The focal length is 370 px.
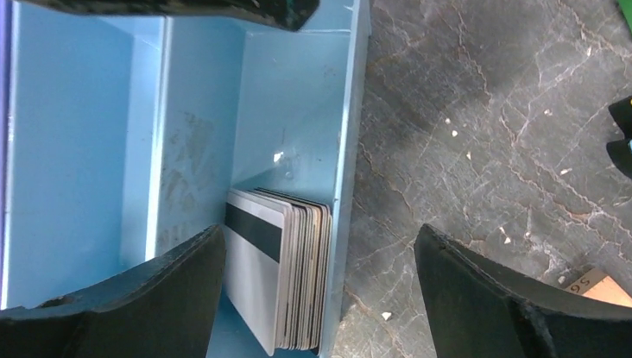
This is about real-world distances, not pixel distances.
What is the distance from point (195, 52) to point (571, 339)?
6.43 inches

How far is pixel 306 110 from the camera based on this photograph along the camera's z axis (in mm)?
206

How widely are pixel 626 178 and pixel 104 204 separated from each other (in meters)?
0.275

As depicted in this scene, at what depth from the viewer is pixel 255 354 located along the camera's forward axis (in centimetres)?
15.6

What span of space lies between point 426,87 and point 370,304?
0.120 m

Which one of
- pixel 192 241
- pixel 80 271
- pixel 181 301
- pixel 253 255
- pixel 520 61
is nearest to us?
pixel 181 301

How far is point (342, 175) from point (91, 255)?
16.3 centimetres

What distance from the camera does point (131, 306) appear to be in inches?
2.98

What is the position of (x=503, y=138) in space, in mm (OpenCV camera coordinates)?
(95, -20, 186)

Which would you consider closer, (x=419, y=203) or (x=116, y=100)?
(x=419, y=203)

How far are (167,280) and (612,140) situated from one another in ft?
0.663

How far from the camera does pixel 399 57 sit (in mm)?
198

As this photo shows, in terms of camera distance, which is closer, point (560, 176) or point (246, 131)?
point (560, 176)

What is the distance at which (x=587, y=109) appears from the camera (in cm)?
17.8

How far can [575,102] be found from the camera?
179mm

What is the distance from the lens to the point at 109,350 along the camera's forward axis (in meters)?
0.068

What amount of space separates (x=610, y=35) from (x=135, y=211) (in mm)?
272

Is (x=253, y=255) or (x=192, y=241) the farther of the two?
(x=253, y=255)

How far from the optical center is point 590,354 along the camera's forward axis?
0.168ft

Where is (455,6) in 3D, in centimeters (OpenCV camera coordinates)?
(7.2, -8.9, 19.1)

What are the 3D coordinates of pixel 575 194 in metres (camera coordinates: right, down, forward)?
(0.127, 0.008, 0.179)

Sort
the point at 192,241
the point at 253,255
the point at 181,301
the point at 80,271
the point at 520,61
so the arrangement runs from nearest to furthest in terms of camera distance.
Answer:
the point at 181,301 → the point at 192,241 → the point at 253,255 → the point at 520,61 → the point at 80,271

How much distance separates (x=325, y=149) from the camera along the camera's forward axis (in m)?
0.203
